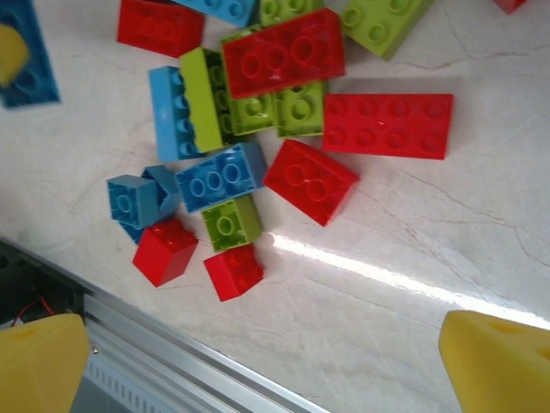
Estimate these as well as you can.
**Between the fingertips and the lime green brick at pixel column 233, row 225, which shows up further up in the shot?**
the lime green brick at pixel column 233, row 225

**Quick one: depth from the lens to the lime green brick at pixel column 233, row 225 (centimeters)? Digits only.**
24.2

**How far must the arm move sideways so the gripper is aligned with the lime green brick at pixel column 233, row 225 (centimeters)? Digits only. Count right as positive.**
-1.7

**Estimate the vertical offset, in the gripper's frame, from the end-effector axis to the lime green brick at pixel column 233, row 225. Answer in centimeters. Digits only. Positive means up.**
-5.1

